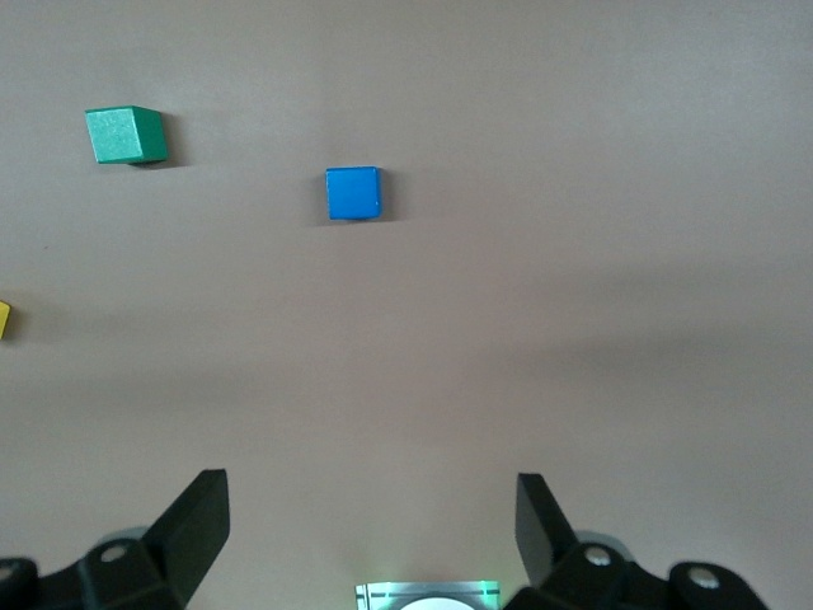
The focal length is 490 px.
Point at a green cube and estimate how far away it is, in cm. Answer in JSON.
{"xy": [125, 132], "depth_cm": 47.6}
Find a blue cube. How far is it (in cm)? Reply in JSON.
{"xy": [353, 187], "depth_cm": 48.8}
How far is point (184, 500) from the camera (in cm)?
13.0
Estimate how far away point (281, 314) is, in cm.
57.1
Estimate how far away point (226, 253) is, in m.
0.554
